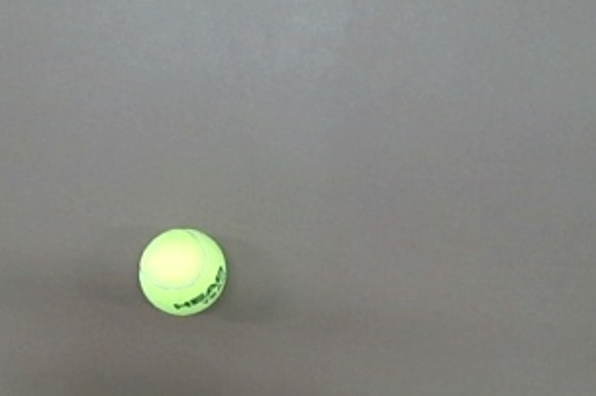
**Question:** Before I do anything, I need to know how wide the tennis ball is. A rough figure will do. Spell it out.
**Answer:** Sixty-five millimetres

